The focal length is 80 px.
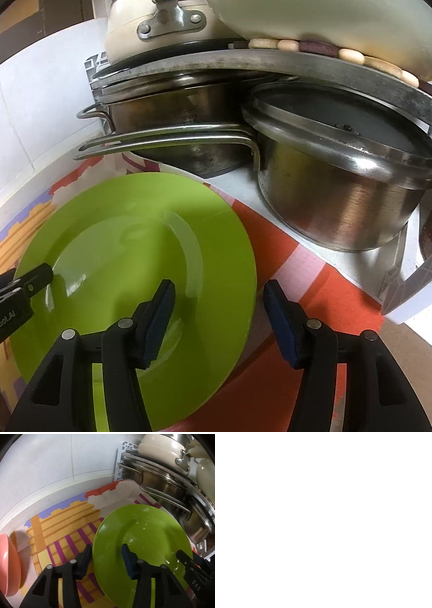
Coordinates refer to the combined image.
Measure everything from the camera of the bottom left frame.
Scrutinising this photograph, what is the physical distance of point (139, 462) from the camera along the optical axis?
143 millimetres

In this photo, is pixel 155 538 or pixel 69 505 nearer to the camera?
pixel 155 538

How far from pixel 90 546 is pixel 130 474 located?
0.210 meters

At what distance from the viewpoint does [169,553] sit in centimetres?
12.4

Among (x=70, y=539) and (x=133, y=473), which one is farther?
(x=133, y=473)

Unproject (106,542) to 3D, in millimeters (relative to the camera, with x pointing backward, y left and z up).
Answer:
(-117, 1, -25)

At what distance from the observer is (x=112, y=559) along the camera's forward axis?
0.352 feet

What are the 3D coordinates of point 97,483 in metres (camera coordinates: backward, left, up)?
(-0.218, 0.027, 0.121)

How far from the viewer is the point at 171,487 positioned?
129 mm

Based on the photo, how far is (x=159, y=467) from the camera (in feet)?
0.384

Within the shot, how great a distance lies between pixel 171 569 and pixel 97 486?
10.82 inches

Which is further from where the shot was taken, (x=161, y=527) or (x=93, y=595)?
(x=161, y=527)

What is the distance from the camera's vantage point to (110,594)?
0.072 metres

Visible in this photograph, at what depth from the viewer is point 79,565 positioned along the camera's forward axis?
0.073 m

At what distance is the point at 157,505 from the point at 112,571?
6.89 inches

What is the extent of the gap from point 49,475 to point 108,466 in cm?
17.3

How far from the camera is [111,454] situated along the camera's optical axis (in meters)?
0.179

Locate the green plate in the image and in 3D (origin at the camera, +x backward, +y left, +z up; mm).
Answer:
(141,538), at (-140, -63, -25)

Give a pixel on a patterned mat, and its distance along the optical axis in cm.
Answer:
[64, 527], 14.3 cm
